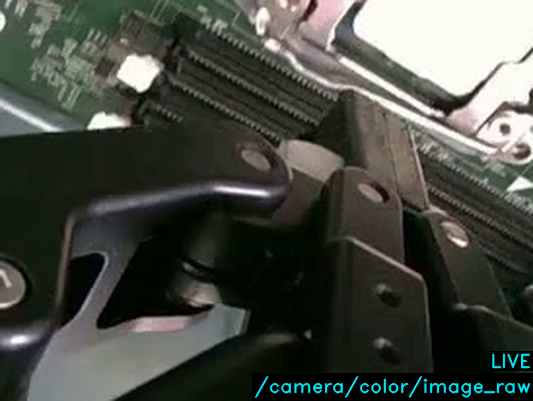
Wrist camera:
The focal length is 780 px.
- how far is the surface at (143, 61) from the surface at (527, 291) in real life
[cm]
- 11.7 cm.
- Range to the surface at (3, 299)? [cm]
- 7.3 cm.
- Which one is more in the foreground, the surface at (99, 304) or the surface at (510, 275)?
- The surface at (99, 304).
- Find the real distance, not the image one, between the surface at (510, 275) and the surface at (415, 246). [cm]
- 14.1 cm.
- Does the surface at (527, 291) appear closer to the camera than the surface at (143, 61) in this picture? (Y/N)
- Y.
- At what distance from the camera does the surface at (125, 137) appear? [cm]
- 10.4 cm.
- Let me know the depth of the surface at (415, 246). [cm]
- 11.8 cm.
